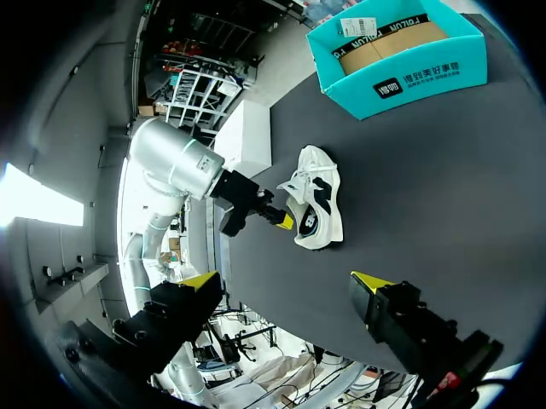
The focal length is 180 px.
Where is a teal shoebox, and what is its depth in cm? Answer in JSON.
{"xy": [361, 94], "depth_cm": 30.1}
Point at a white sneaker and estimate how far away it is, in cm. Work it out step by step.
Position in the image: (311, 187)
Opposite edges: (287, 205), (338, 189)
Span in the image = √((338 − 287)² + (205 − 189)²) = 53 px
True span ≈ 13.9 cm
Depth = focal length × true span ÷ span in the image = 180 × 13.9 ÷ 53 = 47.2 cm
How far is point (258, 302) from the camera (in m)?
0.766
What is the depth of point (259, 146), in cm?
67.9
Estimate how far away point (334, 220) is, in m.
0.449
